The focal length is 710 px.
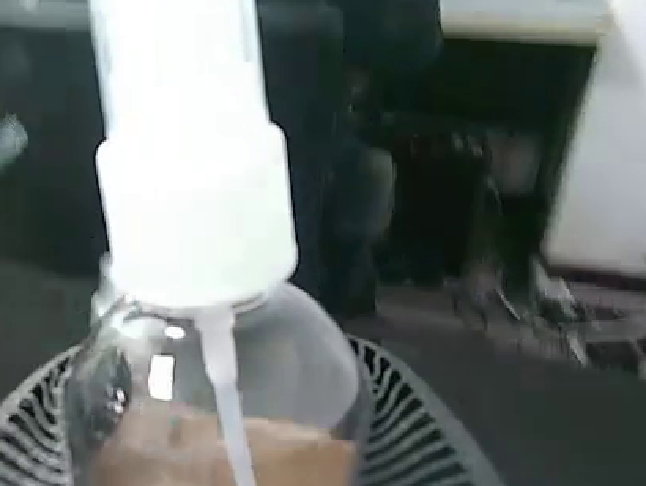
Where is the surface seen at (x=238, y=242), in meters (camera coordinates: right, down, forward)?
(-0.011, 0.000, 0.097)

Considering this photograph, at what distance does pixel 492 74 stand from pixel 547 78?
0.370ft

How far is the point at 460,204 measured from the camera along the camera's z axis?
1.780 m

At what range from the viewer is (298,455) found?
103 mm

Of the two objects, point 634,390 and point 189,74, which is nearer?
point 189,74

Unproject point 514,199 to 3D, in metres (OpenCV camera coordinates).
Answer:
(0.457, -0.105, 1.773)

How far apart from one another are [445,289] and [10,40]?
1.451 metres

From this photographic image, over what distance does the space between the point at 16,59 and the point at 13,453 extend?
53.1cm

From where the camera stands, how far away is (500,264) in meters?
1.909

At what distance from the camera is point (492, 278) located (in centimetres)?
189.4

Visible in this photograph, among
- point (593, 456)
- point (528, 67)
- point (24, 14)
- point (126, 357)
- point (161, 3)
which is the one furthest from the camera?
point (528, 67)

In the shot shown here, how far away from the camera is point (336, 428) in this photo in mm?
105

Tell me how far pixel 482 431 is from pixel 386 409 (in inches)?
12.57

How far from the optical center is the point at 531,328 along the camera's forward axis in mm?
1733

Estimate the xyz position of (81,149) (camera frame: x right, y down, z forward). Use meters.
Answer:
(-0.210, -0.081, 0.607)

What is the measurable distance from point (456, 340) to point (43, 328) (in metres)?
0.270

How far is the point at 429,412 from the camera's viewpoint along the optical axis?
105mm

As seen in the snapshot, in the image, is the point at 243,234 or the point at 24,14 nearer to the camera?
the point at 243,234

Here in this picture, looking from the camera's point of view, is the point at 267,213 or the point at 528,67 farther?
the point at 528,67

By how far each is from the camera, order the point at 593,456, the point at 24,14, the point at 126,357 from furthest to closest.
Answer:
1. the point at 24,14
2. the point at 593,456
3. the point at 126,357

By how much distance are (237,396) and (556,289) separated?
6.050 ft

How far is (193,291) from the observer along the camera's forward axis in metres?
0.097

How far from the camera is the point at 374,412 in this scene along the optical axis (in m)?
0.107
